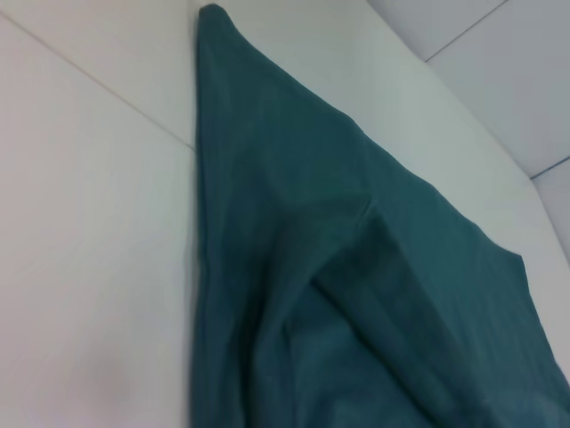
(1) Let me know the depth of the spot at (218, 70). In cm, please.
Solution: 38.5cm.
(2) Roughly how far is the spot at (135, 67) from the spot at (101, 286) in the actual scene in cm?
Solution: 15.0cm.
(3) Is the spot at (354, 296) in excess of 45cm from the lens?
Solution: No.
(4) which is deeper the spot at (209, 179) or the spot at (169, 321)
Solution: The spot at (209, 179).
(5) Camera distance of the spot at (101, 286) in cm?
Solution: 22.8cm.
(6) I want to know how far the spot at (135, 67) is from the camera. In cm, please.
Solution: 32.1cm.
(7) Say the depth of the spot at (73, 51). In cm, please.
Solution: 28.8cm.
